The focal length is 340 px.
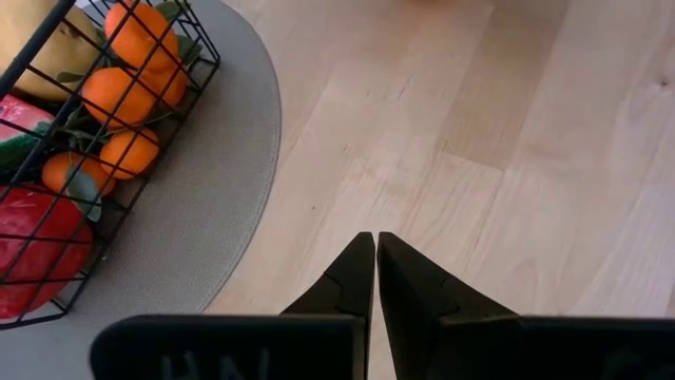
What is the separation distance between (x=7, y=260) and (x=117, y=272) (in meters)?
0.065

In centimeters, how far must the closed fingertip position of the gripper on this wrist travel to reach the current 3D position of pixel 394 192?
12.2

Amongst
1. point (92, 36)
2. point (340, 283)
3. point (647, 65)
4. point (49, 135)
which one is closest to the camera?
point (340, 283)

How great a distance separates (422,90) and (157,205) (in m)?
0.222

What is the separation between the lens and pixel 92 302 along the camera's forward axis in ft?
0.839

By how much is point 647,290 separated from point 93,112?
0.348 meters

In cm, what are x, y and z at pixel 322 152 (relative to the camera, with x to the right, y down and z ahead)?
(-1.3, -3.0, 24.9)

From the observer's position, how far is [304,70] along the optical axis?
10.89 inches

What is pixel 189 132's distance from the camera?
0.935ft

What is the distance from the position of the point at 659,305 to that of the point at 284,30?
31.7cm

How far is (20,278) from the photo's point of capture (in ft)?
0.696

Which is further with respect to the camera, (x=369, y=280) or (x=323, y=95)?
(x=323, y=95)

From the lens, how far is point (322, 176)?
0.243m

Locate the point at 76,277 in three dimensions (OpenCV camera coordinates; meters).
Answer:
(-0.207, 0.065, 0.265)

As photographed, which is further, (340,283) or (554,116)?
(554,116)

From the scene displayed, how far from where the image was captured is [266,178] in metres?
0.253

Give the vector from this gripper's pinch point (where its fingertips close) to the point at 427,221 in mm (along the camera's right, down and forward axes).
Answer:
(45, -2, 107)

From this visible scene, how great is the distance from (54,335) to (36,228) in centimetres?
10.1

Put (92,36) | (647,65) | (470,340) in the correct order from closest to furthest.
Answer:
1. (470,340)
2. (647,65)
3. (92,36)

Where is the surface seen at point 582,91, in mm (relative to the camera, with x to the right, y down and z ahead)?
(156, -66, 217)

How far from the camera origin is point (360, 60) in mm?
267

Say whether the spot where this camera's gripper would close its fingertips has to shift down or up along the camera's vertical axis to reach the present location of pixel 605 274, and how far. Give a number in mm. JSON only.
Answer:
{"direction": "down", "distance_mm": 25}

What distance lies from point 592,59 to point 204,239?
294mm

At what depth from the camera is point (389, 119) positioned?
244mm

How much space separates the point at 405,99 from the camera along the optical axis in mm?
246

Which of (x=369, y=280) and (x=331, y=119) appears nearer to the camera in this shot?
(x=369, y=280)

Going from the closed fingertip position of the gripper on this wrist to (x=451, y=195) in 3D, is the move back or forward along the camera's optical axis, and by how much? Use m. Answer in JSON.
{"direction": "forward", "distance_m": 0.108}
